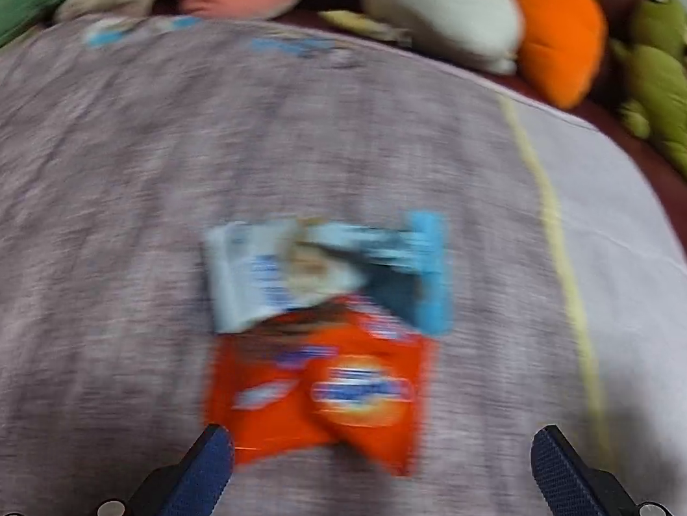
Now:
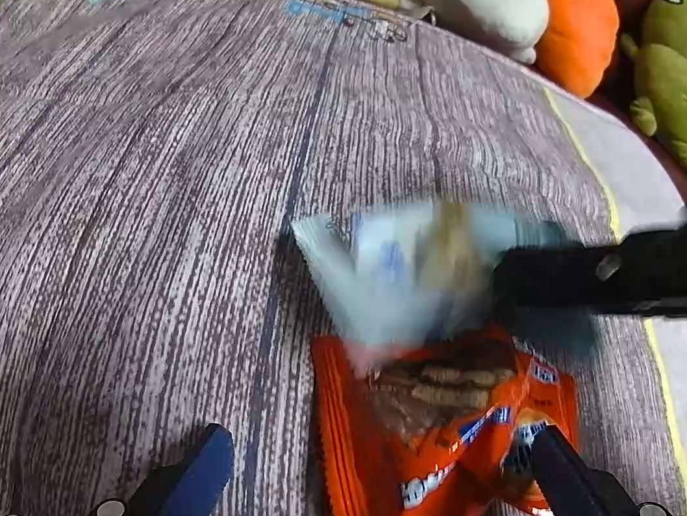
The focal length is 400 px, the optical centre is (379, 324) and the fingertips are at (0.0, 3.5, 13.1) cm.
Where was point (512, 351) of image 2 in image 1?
[349, 310]
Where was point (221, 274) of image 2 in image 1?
[169, 264]
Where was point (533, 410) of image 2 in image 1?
[371, 357]
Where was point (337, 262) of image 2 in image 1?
[227, 257]
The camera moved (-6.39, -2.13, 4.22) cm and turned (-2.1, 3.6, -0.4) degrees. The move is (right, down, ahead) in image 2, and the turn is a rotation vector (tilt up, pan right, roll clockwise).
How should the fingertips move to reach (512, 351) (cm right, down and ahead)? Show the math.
In image 1: (349, 310)
Lens distortion: small
With the camera's turn undone = (349, 310) rotated by (2.1, -3.6, 0.4) degrees = (324, 295)
Shift in x = 324 − 512 = -188 px
Pixels from centre = 324 − 379 = -55 px
Depth = (focal length × move right − pixels from centre × move ahead) ÷ shift = (400 × (-6.39) − (-55) × 4.22) ÷ (-188) = (-2556 − (-232.1)) ÷ (-188) = -2323.9 ÷ (-188) = 12.4 cm
Right of the camera ≈ 4.3 cm
Down from the camera ≈ 0.9 cm
Offset = (right, down, depth) − fingertips = (4.3, 0.9, 12.4) − (0.0, 3.5, 13.1) = (4.3, -2.6, -0.7) cm
Between the fingers? no
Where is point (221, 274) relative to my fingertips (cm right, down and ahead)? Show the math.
In image 1: (169, 264)
Lens distortion: too large to triangulate
Estimated depth ≈ 13.9 cm
Right of the camera ≈ -5.8 cm
Down from the camera ≈ -1.9 cm
Offset = (right, down, depth) − fingertips = (-5.8, -1.9, 13.9) − (0.0, 3.5, 13.1) = (-5.8, -5.4, 0.8) cm
Between the fingers? no
